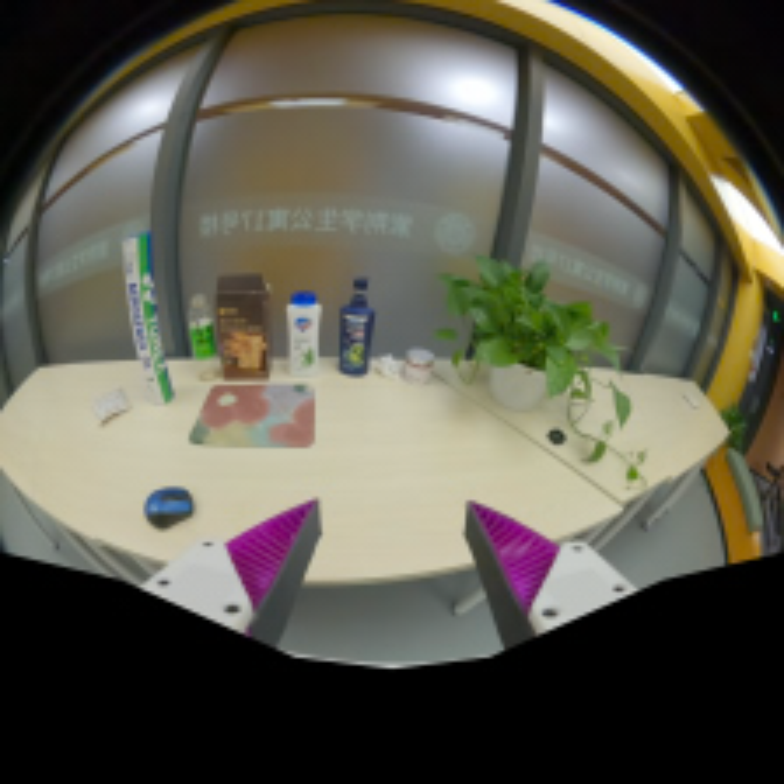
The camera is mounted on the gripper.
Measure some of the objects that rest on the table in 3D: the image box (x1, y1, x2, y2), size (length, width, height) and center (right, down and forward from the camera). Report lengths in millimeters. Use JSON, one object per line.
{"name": "blue computer mouse", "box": [144, 486, 192, 528], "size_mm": [88, 51, 37], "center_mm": [-340, 178, 345]}

